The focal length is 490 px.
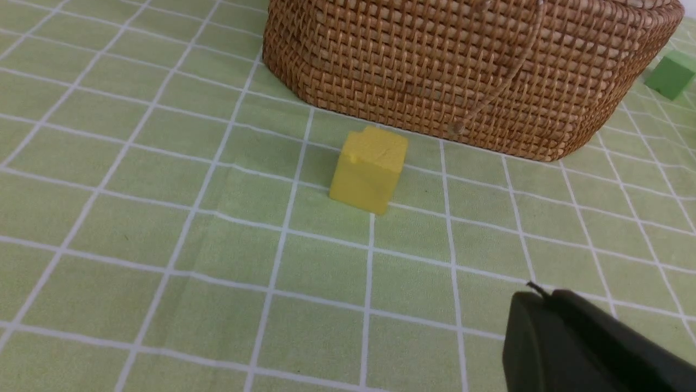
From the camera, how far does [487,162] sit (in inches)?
14.60

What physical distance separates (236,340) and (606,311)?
21.6 cm

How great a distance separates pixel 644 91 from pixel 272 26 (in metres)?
0.405

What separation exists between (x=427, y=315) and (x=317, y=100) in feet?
0.552

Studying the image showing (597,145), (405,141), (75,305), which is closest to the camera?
(75,305)

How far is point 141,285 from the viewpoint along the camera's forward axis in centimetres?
21.7

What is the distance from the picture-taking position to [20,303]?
196 mm

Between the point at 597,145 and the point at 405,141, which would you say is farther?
the point at 597,145

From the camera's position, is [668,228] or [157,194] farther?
[668,228]

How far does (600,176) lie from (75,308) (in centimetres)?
37.1

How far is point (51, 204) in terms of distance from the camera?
233mm

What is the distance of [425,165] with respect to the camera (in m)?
0.346

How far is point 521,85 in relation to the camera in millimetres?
324

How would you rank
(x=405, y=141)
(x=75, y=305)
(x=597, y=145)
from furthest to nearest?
(x=597, y=145) → (x=405, y=141) → (x=75, y=305)

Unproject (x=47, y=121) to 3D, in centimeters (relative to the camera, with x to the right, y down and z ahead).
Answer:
(-16.3, -4.0, 27.1)

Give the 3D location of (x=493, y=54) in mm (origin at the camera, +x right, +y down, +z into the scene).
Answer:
(89, -87, 305)

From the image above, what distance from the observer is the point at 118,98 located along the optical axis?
0.303 meters

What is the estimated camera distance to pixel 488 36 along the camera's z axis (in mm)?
300

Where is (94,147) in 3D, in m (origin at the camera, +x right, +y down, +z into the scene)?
(-0.136, -0.026, 0.268)

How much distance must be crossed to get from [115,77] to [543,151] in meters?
0.299

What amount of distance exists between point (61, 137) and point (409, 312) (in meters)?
0.206

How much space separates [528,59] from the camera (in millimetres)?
308
